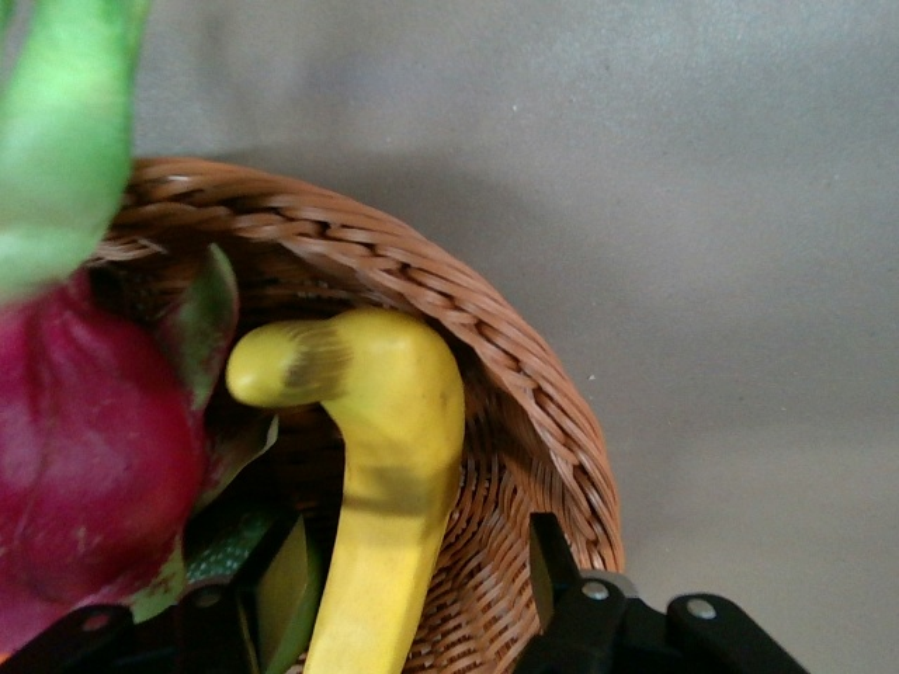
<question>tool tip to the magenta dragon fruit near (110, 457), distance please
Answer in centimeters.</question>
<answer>8.5 cm</answer>
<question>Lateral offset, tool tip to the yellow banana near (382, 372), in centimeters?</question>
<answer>0.7 cm left</answer>
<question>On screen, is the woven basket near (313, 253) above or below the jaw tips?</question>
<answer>above</answer>
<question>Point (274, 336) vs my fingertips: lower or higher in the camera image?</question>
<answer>higher</answer>
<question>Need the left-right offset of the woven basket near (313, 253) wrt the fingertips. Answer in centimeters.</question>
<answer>2.6 cm left</answer>
